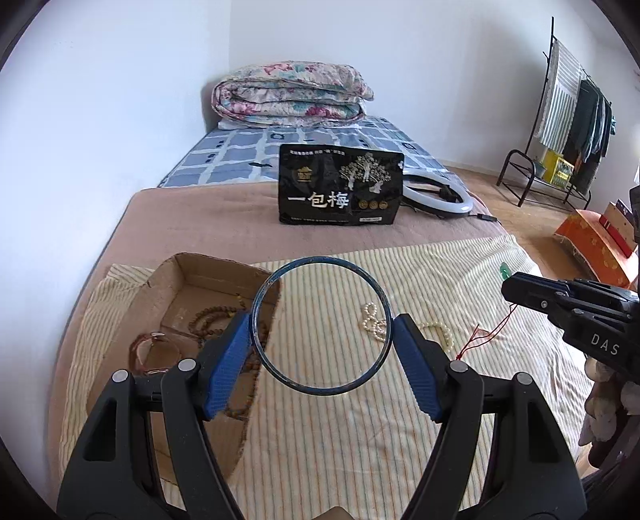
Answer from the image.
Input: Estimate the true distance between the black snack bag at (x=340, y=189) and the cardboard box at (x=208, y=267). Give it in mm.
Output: 268 millimetres
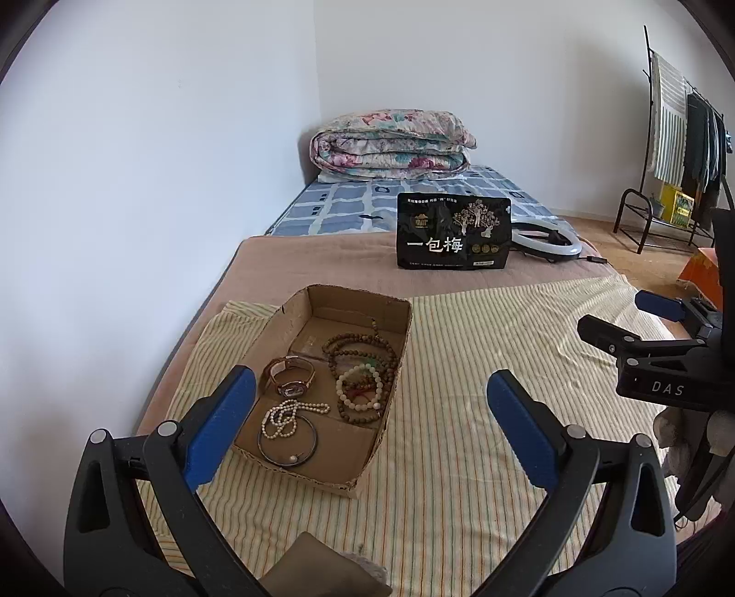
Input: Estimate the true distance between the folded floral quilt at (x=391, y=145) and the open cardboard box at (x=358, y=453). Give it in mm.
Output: 1182 millimetres
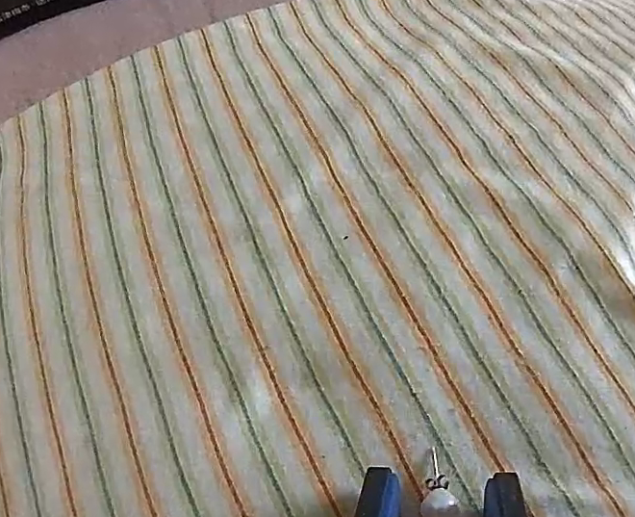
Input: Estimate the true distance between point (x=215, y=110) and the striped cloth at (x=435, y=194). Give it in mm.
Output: 80 millimetres
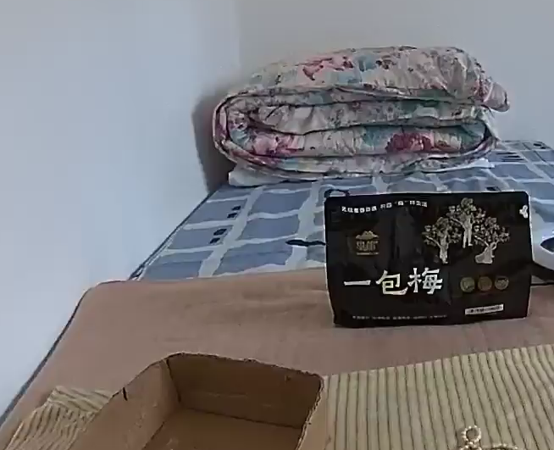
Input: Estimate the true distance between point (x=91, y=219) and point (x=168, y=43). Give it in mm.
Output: 534 millimetres
